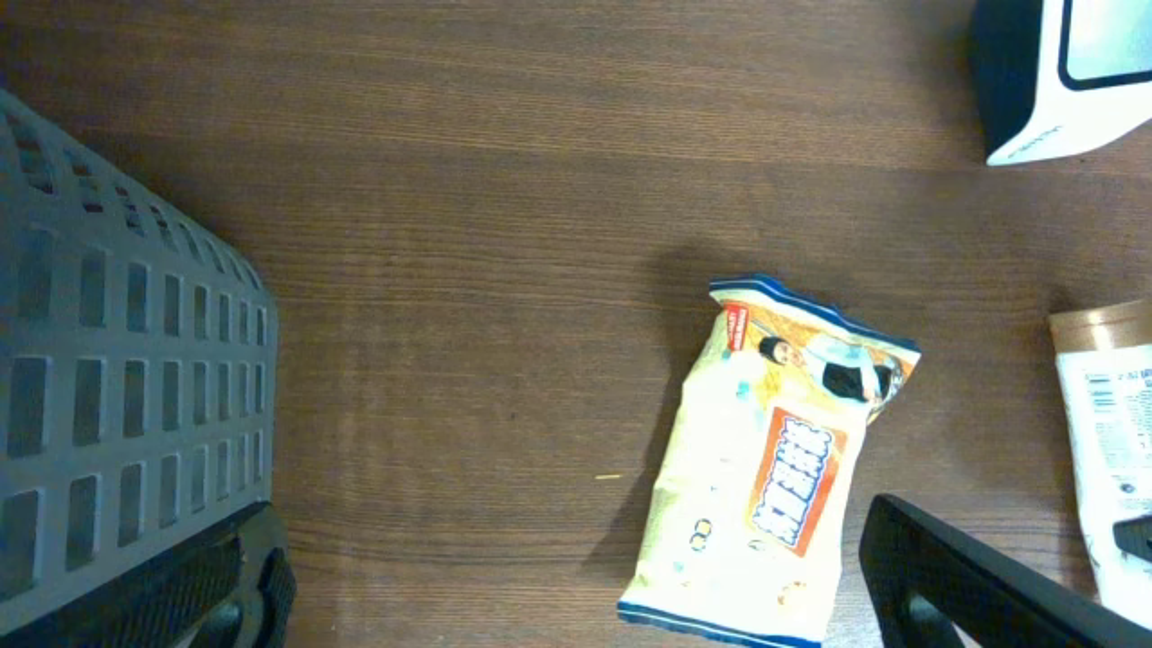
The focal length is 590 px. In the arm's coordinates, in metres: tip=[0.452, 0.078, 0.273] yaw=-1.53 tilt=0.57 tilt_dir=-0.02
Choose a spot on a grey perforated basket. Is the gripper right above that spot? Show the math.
Grey perforated basket: at (137, 308)
Where the gripper would land: (557, 427)
Error right in the image: about -0.150 m
Error up in the image: about 0.049 m
Image right, in the arm's axes = (cos(yaw), sin(yaw)) = (cos(-1.53), sin(-1.53)) = (0.041, -0.999)
Image up, in the arm's axes = (-sin(yaw), cos(yaw)) = (0.999, 0.041)
Move = error right * image right + error up * image up = -0.150 * (0.041, -0.999) + 0.049 * (0.999, 0.041) = (0.043, 0.152) m
Goal = tip + move = (0.452, 0.078) + (0.043, 0.152) = (0.495, 0.230) m
Length of the move = sqrt(0.043^2 + 0.152^2) = 0.158 m
Lined up (within 0.02 m)? 0.158 >= 0.02, so no
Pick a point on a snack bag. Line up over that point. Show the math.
Snack bag: at (798, 375)
Where the gripper would land: (557, 427)
Error right in the image: about 0.137 m
Error up in the image: about 0.033 m
Image right, in the arm's axes = (cos(yaw), sin(yaw)) = (cos(-1.53), sin(-1.53)) = (0.041, -0.999)
Image up, in the arm's axes = (-sin(yaw), cos(yaw)) = (0.999, 0.041)
Move = error right * image right + error up * image up = 0.137 * (0.041, -0.999) + 0.033 * (0.999, 0.041) = (0.039, -0.136) m
Goal = tip + move = (0.452, 0.078) + (0.039, -0.136) = (0.491, -0.058) m
Length of the move = sqrt(0.039^2 + (-0.136)^2) = 0.141 m
Lined up already (within 0.02 m)? 0.141 >= 0.02, so no
